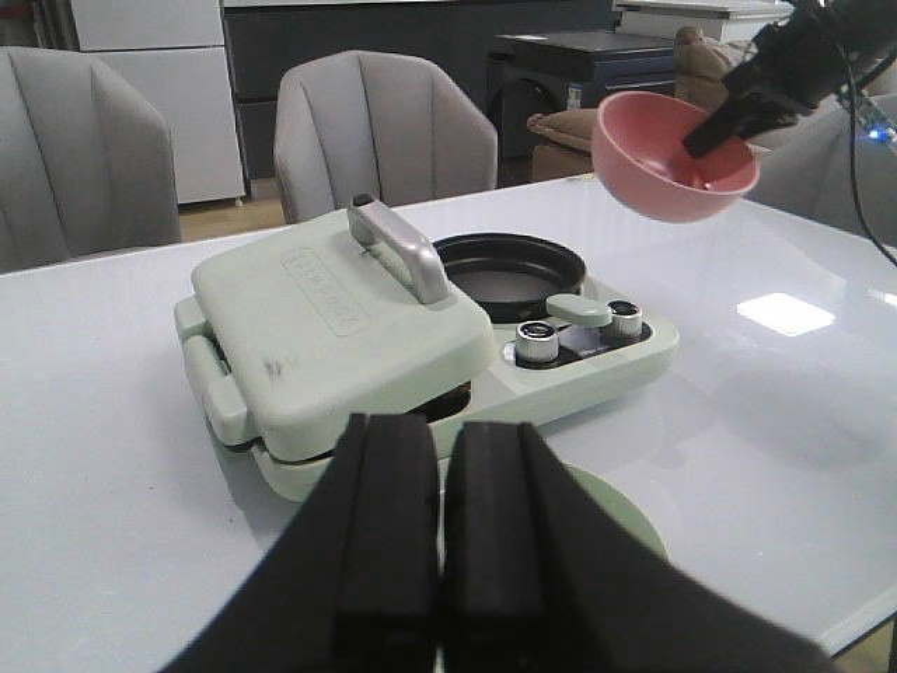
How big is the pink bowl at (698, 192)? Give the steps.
Actual span ≈ 12.6 cm
Edges: (594, 130), (746, 191)
Span in pixels = √((746 - 594)² + (191 - 130)²) = 164 px
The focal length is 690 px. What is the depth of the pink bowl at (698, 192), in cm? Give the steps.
Distance from the camera = focal length · actual span / span in pixels = 690 · 12.6 / 164 = 53.0 cm
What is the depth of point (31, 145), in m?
1.526
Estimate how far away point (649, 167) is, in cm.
59.8
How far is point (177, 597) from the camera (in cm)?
40.5
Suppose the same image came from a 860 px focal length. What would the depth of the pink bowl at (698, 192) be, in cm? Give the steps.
Distance from the camera = focal length · actual span / span in pixels = 860 · 12.6 / 164 = 66.1 cm
